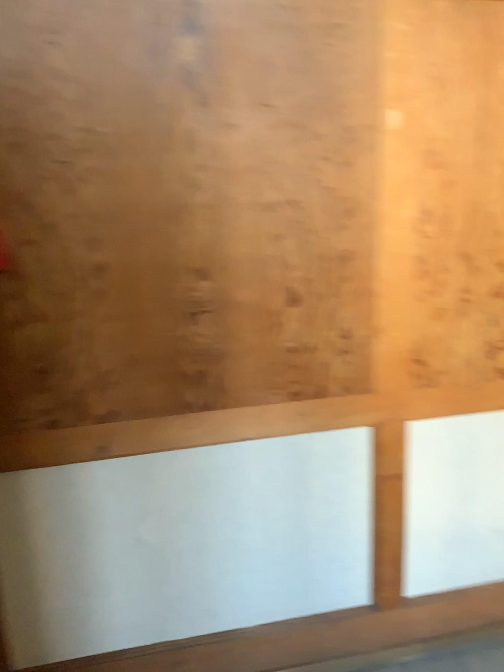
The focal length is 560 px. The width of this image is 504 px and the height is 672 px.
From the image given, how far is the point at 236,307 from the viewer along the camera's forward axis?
1.58 meters

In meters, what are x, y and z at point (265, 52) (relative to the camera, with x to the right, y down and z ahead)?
(0.04, -0.71, 1.45)

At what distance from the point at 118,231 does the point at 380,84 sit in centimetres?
82

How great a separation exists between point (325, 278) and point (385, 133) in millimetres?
434

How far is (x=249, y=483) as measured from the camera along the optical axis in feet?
5.69

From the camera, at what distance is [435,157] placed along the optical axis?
5.29 feet

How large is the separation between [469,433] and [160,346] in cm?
107

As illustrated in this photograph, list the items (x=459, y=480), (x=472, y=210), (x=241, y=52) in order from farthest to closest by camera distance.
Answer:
(x=459, y=480)
(x=472, y=210)
(x=241, y=52)

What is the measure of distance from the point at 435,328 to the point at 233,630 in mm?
1169

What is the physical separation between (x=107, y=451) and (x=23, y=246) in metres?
0.61

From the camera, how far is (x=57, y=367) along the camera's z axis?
150 cm

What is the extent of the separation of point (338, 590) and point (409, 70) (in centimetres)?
164

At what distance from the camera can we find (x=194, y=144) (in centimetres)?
146

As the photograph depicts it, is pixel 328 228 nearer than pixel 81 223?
No

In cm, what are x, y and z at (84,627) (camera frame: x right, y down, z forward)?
(-51, 91, 171)

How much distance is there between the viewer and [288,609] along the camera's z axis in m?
1.86

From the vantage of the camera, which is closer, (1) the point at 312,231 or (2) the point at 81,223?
(2) the point at 81,223

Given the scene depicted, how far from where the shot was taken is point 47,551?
164 cm

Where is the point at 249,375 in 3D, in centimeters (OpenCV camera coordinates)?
(0, 14, 163)

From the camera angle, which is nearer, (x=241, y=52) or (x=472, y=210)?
(x=241, y=52)

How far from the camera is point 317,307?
1628 mm

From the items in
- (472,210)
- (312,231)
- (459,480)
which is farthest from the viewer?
(459,480)

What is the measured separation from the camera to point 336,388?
170cm
